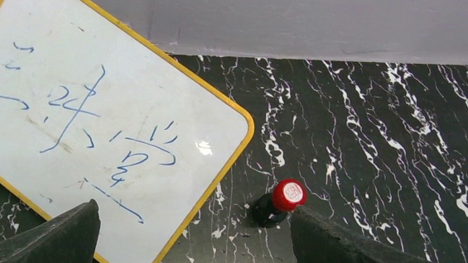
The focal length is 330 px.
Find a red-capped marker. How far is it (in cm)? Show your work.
Position in the image: (272, 208)
Edge pixels: (271, 193), (287, 213)
Span in the image = sqrt((287 - 271)^2 + (213 - 193)^2) = 26 px
Actual span ≈ 2.9 cm
Distance = focal length * actual span / span in the image = 330 * 2.9 / 26 = 36.8 cm
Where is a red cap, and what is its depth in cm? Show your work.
Position in the image: (290, 194)
Edge pixels: (272, 203), (303, 186)
Span in the image = sqrt((303 - 272)^2 + (203 - 186)^2) = 35 px
Actual span ≈ 3.8 cm
Distance = focal length * actual span / span in the image = 330 * 3.8 / 35 = 35.8 cm
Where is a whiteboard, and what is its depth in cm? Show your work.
Position in the image: (69, 107)
Edge pixels: (25, 201), (144, 40)
Span in the image = sqrt((144 - 25)^2 + (201 - 40)^2) = 200 px
Actual span ≈ 20.7 cm
Distance = focal length * actual span / span in the image = 330 * 20.7 / 200 = 34.2 cm
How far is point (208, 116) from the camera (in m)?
0.313
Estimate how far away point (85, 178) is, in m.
0.332
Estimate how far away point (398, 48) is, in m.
0.588
